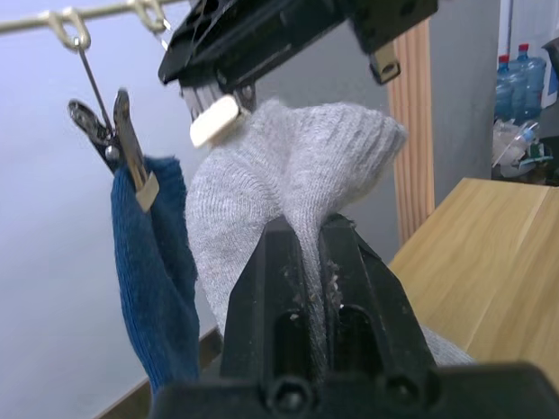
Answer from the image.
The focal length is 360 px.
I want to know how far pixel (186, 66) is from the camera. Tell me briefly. Pixel (186, 66) sits 12.6 cm from the camera.
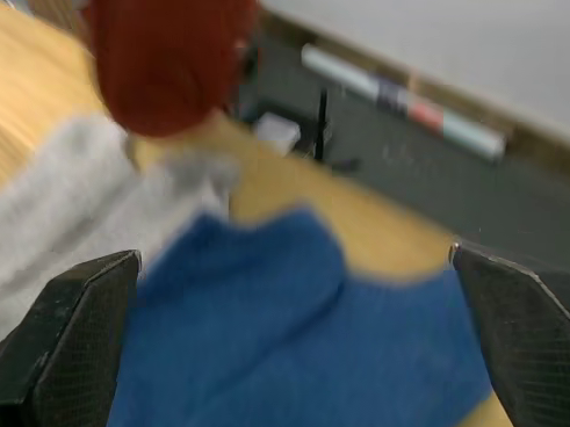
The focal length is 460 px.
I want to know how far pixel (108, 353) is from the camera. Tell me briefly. Pixel (108, 353) sits 8.2 cm from the camera.
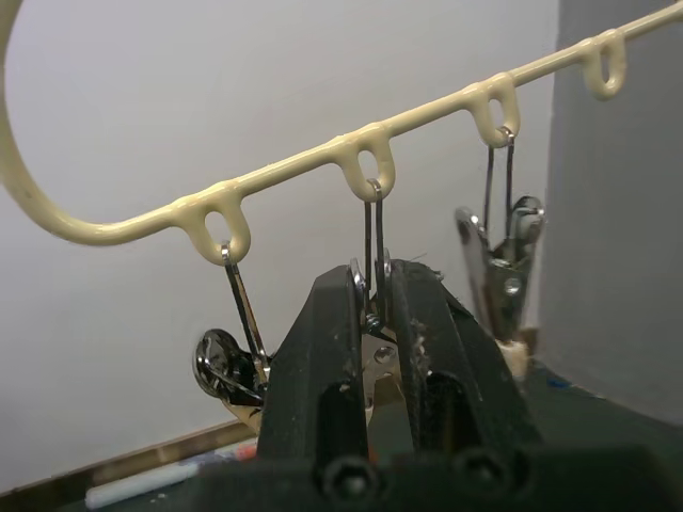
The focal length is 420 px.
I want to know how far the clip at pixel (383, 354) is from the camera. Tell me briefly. The clip at pixel (383, 354) sits 11.8 cm from the camera.
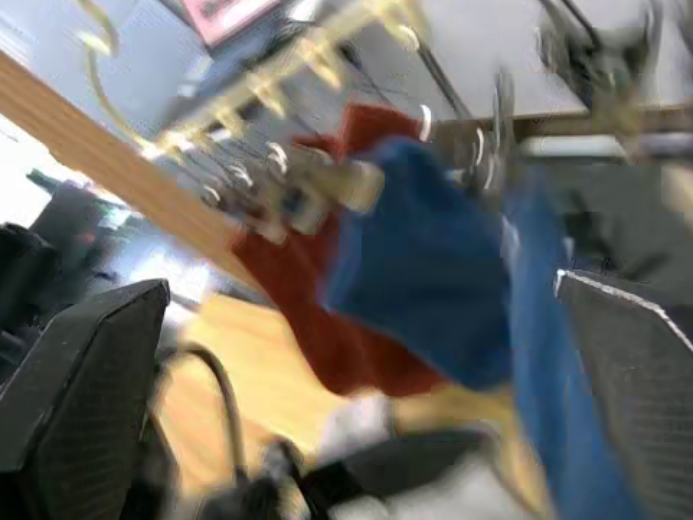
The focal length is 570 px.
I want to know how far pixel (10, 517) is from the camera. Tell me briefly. Pixel (10, 517) sits 6.0 cm from the camera.
